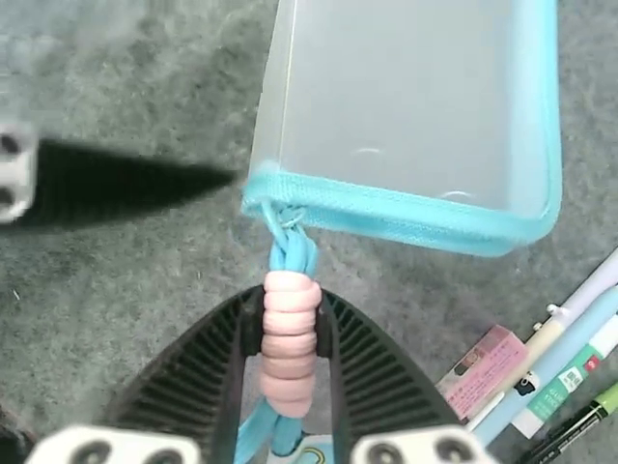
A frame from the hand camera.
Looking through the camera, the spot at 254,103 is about 0.224 m away.
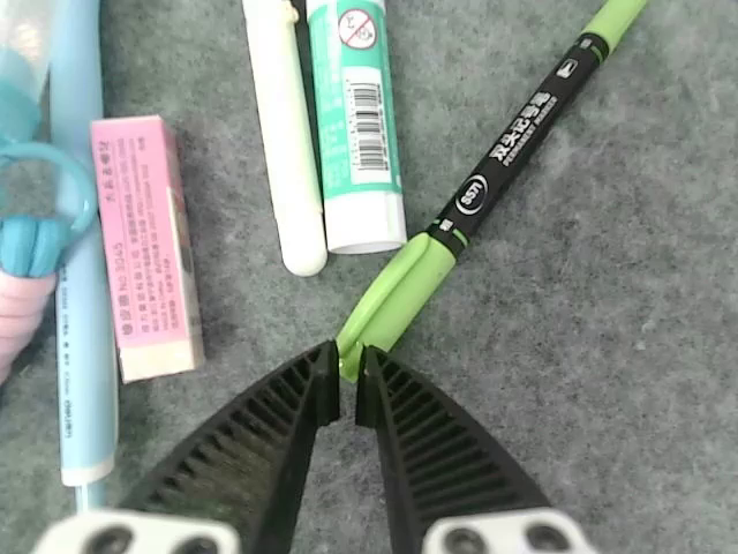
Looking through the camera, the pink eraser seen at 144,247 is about 0.118 m away.
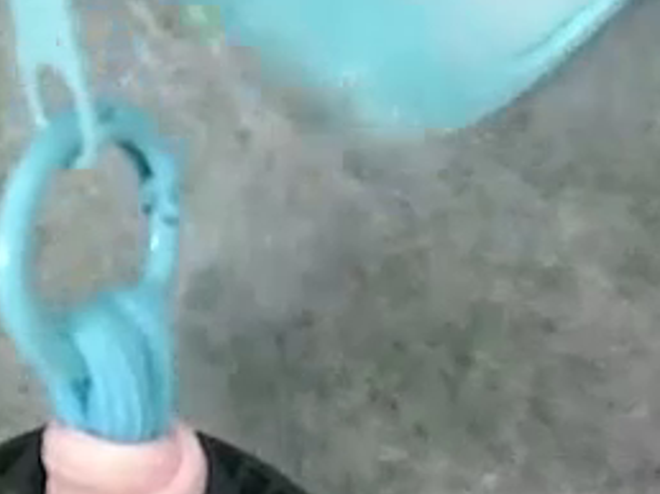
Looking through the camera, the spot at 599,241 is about 0.156 m away.
